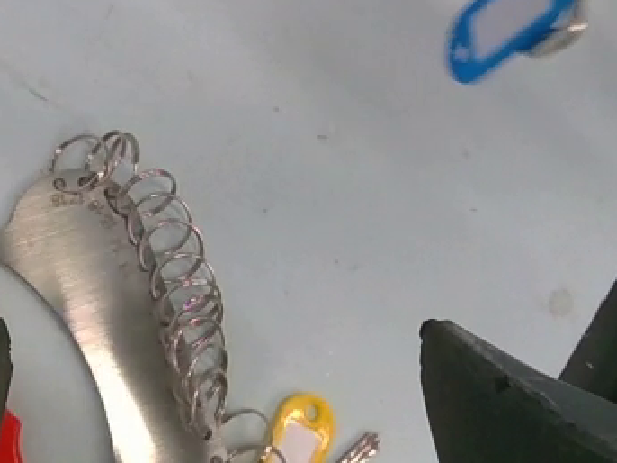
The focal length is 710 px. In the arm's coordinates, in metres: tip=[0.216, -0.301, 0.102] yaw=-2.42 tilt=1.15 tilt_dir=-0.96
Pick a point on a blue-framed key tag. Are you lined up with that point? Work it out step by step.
Blue-framed key tag: pixel (531, 2)
Going straight down, the gripper lands at: (145, 377)
Error right in the image ~ 0.074 m
Error up in the image ~ 0.081 m
Image right, in the arm's axes = (cos(yaw), sin(yaw)) = (cos(-2.42), sin(-2.42)) = (-0.751, -0.661)
Image up, in the arm's axes = (-sin(yaw), cos(yaw)) = (0.661, -0.751)
Move = error right * image right + error up * image up = 0.074 * (-0.751, -0.661) + 0.081 * (0.661, -0.751) = (-0.002, -0.110) m
Target = tip + move = (0.216, -0.301) + (-0.002, -0.110) = (0.214, -0.411) m
Length of the move = sqrt((-0.002)**2 + (-0.110)**2) = 0.110 m
Lined up (within 0.02 m)? 0.110 >= 0.02, so no
